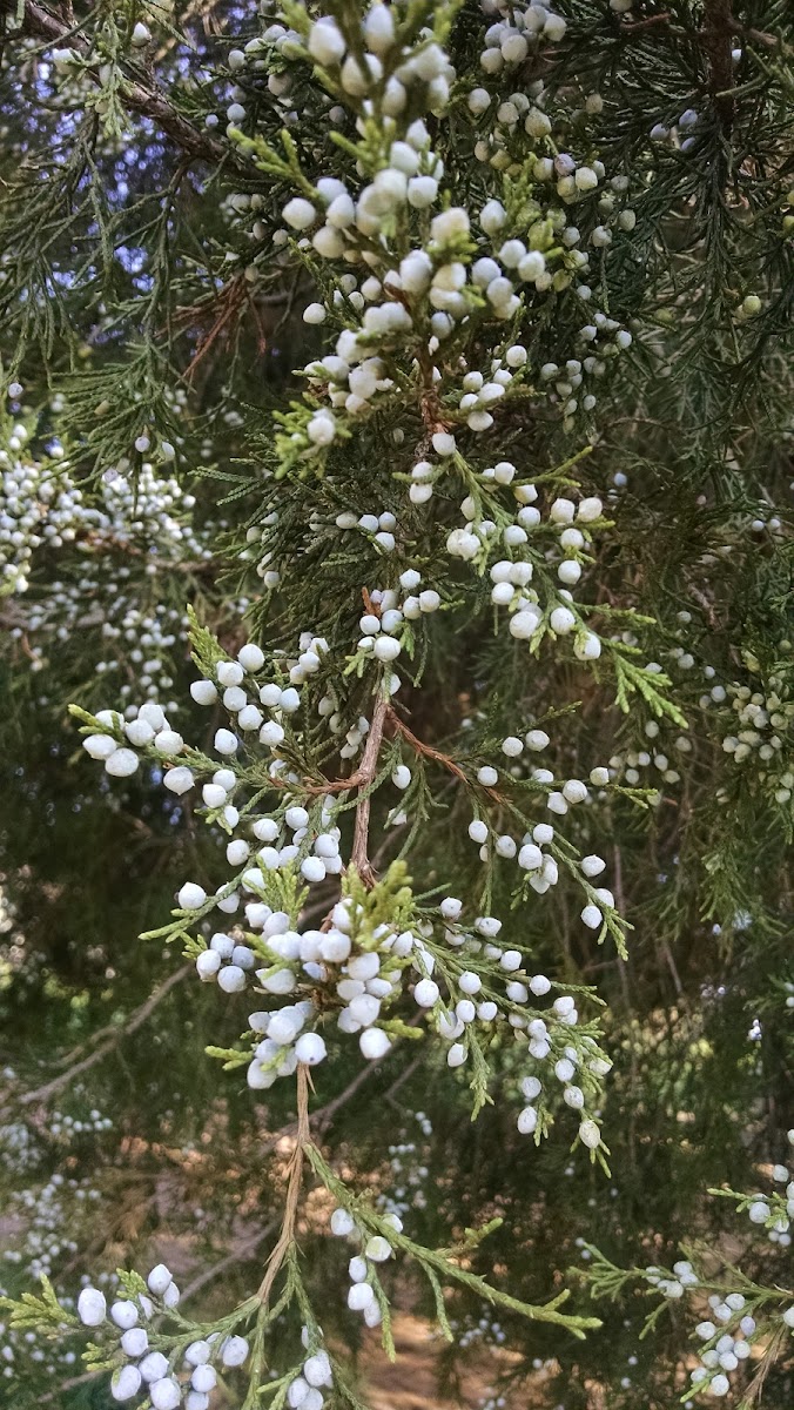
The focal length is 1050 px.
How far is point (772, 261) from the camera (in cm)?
24.9
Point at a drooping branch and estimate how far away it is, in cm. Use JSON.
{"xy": [364, 798], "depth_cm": 19.7}
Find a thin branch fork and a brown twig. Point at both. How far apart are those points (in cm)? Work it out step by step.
Thin branch fork: at (290, 1192), depth ≈ 18.3 cm
Brown twig: at (433, 752), depth ≈ 21.5 cm
Offset in the image plane ≈ 7.9 cm
Depth offset = 21.5 - 18.3 = 3.2 cm
Straight-line distance = √(offset in the image plane² + depth offset²) = √(7.9² + 3.2²) = 8.5 cm
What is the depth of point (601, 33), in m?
0.219
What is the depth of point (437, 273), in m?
0.161
